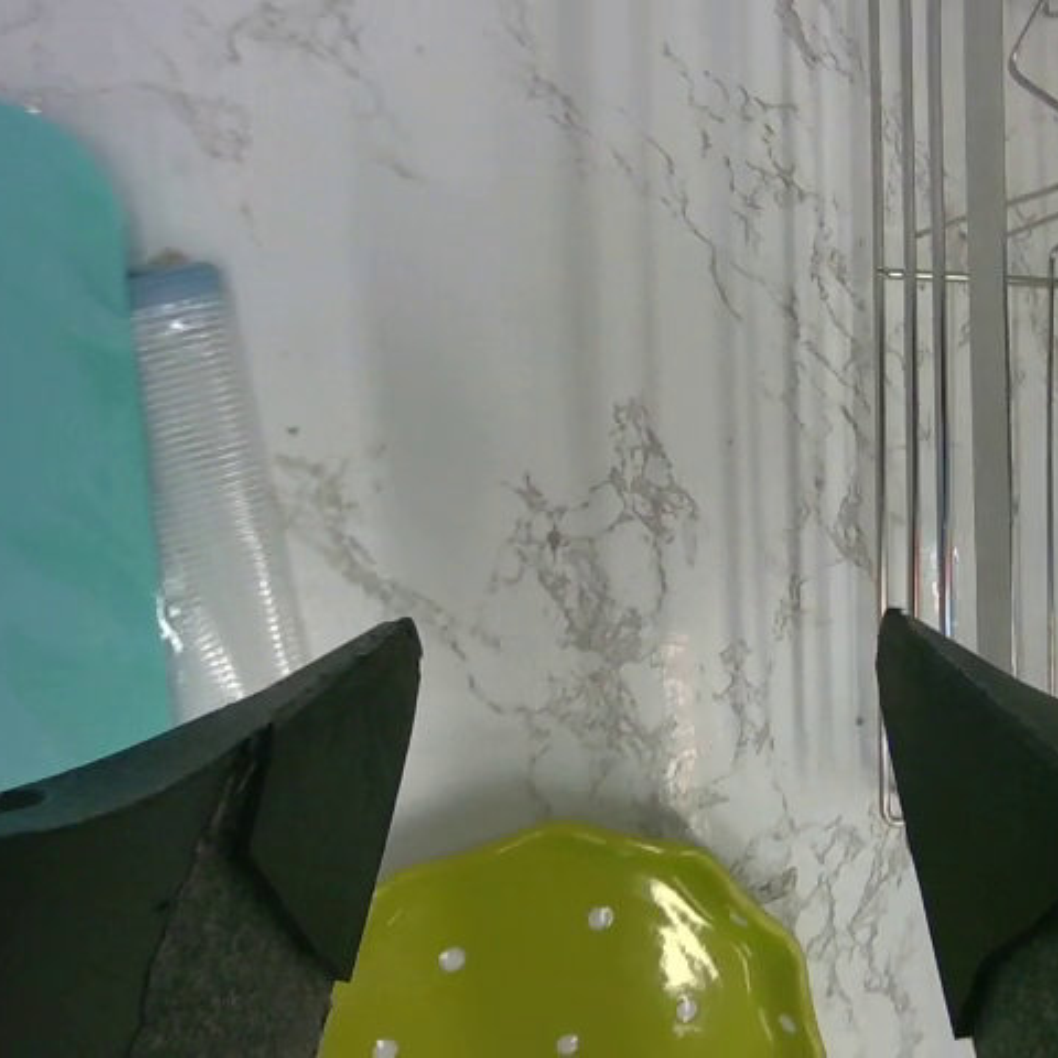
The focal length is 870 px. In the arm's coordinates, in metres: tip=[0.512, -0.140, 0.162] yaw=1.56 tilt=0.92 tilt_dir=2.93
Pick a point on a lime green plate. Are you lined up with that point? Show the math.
Lime green plate: at (578, 959)
Where the gripper would land if it went straight down: (536, 596)
Error right in the picture ≈ 0.013 m
Error up in the picture ≈ -0.123 m
Picture right, in the arm's axes = (cos(yaw), sin(yaw)) = (cos(1.56), sin(1.56)) = (0.011, 1.000)
Picture up, in the arm's axes = (-sin(yaw), cos(yaw)) = (-1.000, 0.011)
Move = error right × picture right + error up × picture up = 0.013 × (0.011, 1.000) + (-0.123) × (-1.000, 0.011) = (0.123, 0.012) m
Goal = tip + move = (0.512, -0.140) + (0.123, 0.012) = (0.635, -0.128) m
Length of the move = √(0.123² + 0.012²) = 0.124 m
Lined up (within 0.02 m)? 0.124 ≥ 0.02, so no
